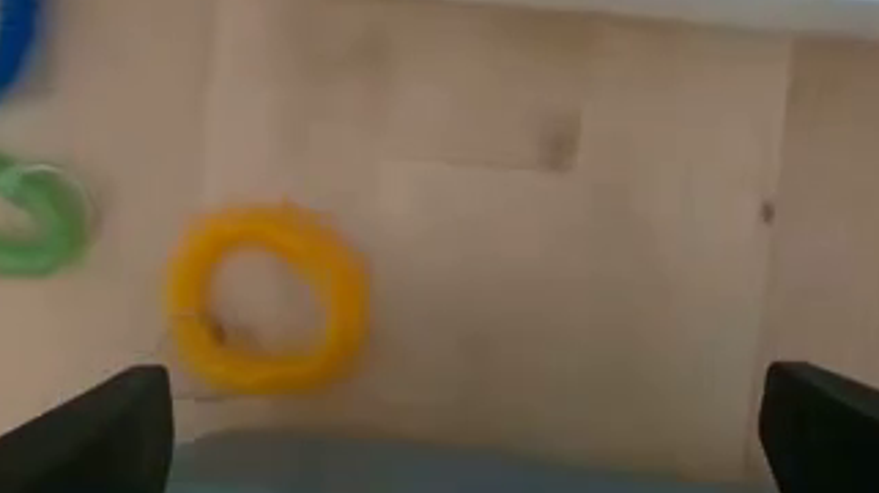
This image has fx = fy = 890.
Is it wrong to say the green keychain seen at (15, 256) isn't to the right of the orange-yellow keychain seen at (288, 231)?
No.
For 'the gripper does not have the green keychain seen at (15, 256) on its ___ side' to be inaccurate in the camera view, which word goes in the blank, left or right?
Left.
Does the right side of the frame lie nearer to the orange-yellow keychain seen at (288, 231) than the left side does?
No.
